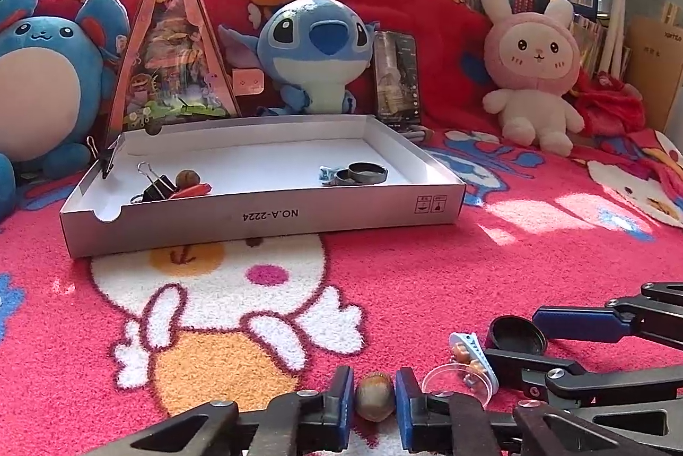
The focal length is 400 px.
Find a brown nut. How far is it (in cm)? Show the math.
Pixel: (374, 395)
Endpoints: (374, 373), (374, 422)
Apparent size = 422 - 373 = 49 px
Actual size ≈ 1.9 cm
Distance = focal length × actual size / apparent size = 400 × 1.9 / 49 = 15.5 cm
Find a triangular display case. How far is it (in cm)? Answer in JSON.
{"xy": [173, 52], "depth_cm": 35.6}
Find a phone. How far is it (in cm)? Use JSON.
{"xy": [396, 78], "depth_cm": 54.5}
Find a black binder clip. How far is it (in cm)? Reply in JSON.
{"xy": [159, 187], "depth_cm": 28.0}
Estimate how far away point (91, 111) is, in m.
0.334
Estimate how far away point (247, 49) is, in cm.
42.2
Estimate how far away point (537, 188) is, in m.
0.422
